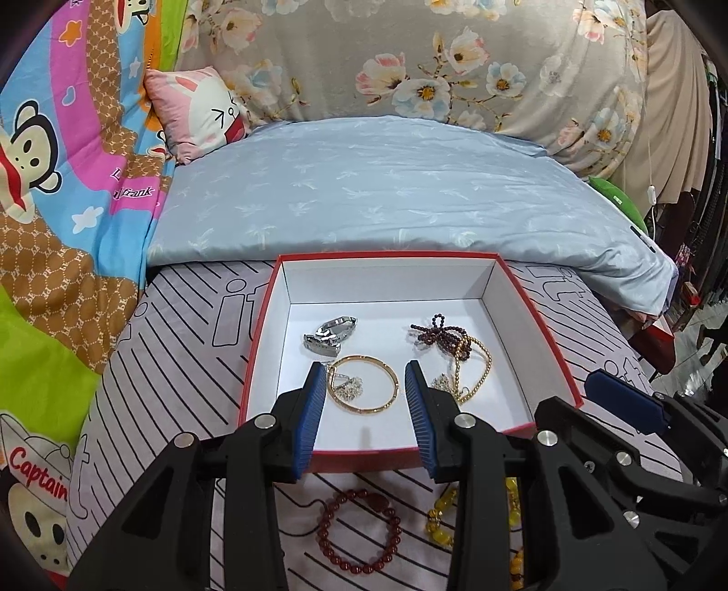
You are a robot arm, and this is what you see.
the point at column 531, row 267 observed depth = 36.5 cm
the point at column 228, row 231 depth value = 34.4 cm
shallower of the point at column 490, row 440 and the point at column 323, row 336 = The point at column 490, row 440
depth to the point at column 556, row 417 = 8.6 cm
the point at column 182, row 328 distance from lens = 26.3 cm
point-to-point distance the point at column 182, row 328–the point at column 490, row 440 = 31.0 cm
